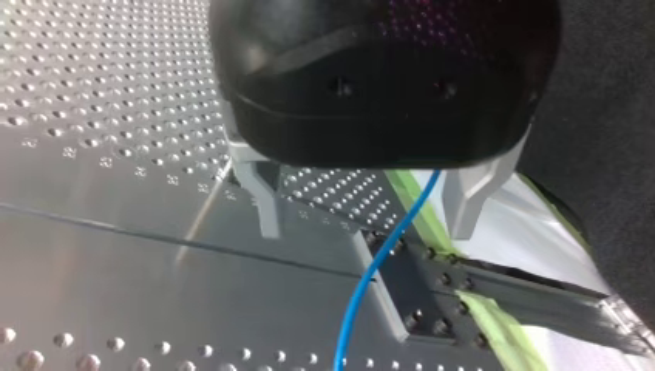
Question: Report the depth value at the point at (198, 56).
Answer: 47.2 centimeters

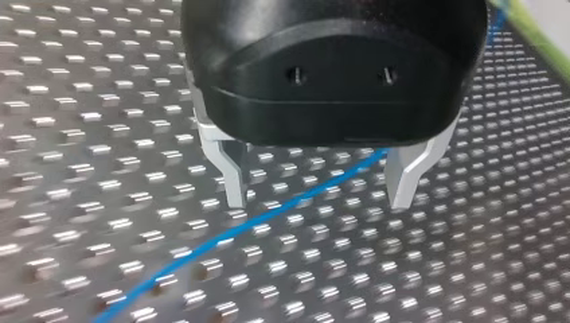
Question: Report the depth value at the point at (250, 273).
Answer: 18.3 centimeters

